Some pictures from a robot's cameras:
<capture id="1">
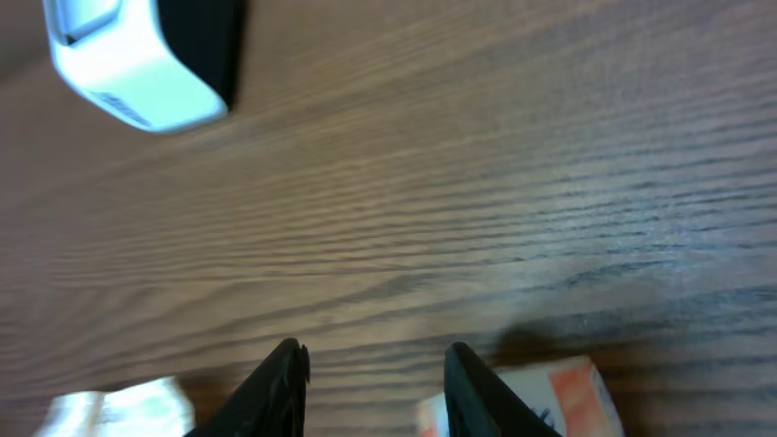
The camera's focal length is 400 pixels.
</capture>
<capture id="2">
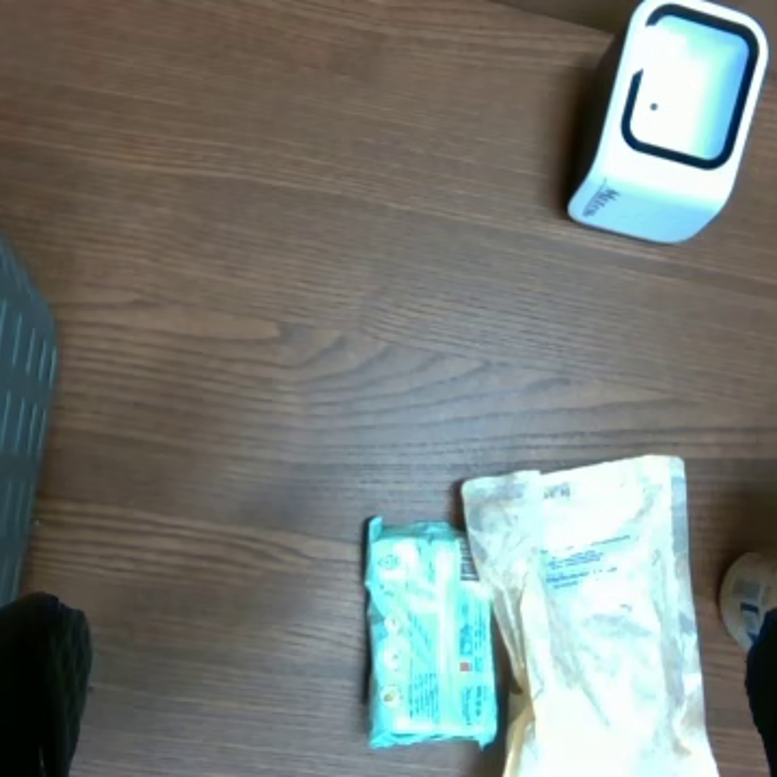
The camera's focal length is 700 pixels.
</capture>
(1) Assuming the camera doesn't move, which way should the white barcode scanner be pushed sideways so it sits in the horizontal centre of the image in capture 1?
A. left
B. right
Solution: B. right
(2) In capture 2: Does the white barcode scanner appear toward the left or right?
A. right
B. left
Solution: A. right
